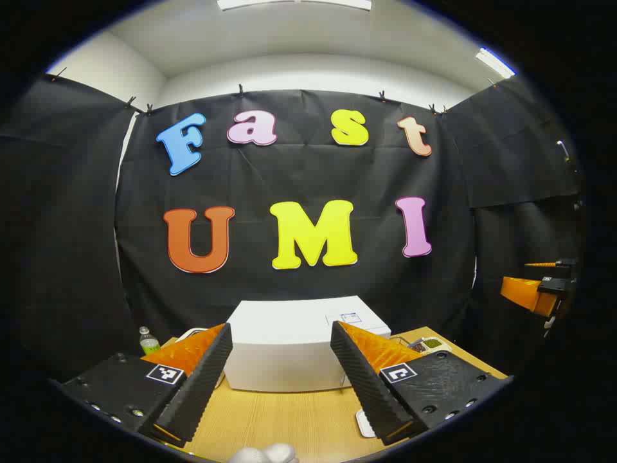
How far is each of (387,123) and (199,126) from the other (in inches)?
35.40

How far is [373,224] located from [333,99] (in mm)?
726

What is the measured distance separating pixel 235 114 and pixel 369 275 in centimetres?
98.9

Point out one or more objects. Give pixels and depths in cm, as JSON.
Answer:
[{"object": "white microwave oven", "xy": [288, 351], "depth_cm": 34.7}]

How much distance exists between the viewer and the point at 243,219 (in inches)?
29.18

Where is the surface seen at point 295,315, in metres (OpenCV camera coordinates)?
(-0.029, 0.240, 0.479)

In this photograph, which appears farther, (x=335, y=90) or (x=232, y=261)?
(x=335, y=90)

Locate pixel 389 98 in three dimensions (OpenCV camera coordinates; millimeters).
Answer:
(486, -857, 877)

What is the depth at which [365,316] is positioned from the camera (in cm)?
44.9

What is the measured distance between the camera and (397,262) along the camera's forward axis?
0.79 meters

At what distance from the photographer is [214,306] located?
68.9 centimetres

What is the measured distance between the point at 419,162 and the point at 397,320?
82.5cm

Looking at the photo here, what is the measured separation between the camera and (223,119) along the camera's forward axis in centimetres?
74.6

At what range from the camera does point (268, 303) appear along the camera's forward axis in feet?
1.85

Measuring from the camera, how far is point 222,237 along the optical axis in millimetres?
717

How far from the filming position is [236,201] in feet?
2.43

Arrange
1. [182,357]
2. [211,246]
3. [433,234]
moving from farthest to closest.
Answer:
[433,234] > [211,246] > [182,357]

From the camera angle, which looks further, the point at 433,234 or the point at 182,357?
the point at 433,234
